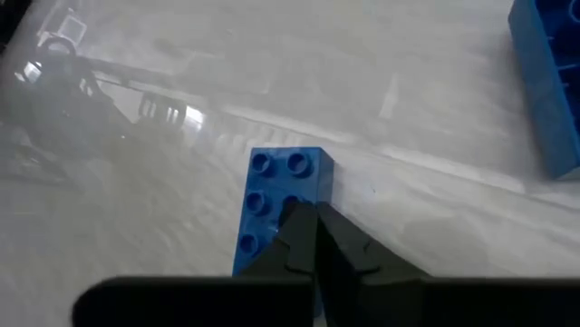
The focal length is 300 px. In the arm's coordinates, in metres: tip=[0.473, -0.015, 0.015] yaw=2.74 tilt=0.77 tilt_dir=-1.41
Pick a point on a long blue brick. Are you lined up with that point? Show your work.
Long blue brick: at (272, 204)
Where the gripper would land if lowered vertically: (333, 219)
Gap right in the picture: about -0.016 m
Gap up in the picture: about 0.004 m
Picture right, in the arm's axes = (cos(yaw), sin(yaw)) = (cos(2.74), sin(2.74)) = (-0.920, 0.391)
Picture up, in the arm's axes = (-sin(yaw), cos(yaw)) = (-0.391, -0.920)
Move = gap right * picture right + gap up * picture up = -0.016 * (-0.920, 0.391) + 0.004 * (-0.391, -0.920) = (0.013, -0.010) m
Target = tip + move = (0.473, -0.015) + (0.013, -0.010) = (0.486, -0.025) m
Length of the move = sqrt(0.013^2 + (-0.010)^2) = 0.016 m
Lined up (within 0.02 m)? 0.016 < 0.02, so yes
